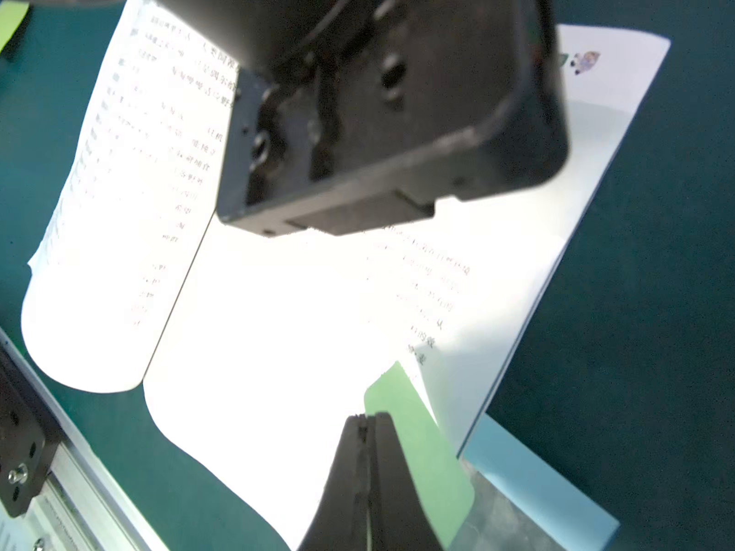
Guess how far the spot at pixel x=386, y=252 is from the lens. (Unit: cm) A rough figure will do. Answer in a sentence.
The camera is separated from the spot at pixel x=386, y=252 by 15 cm.
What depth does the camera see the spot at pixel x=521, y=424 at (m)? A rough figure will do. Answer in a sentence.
The depth of the spot at pixel x=521, y=424 is 0.13 m.
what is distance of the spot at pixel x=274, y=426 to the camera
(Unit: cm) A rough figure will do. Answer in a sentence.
The depth of the spot at pixel x=274, y=426 is 17 cm.
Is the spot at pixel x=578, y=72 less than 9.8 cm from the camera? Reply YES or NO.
NO
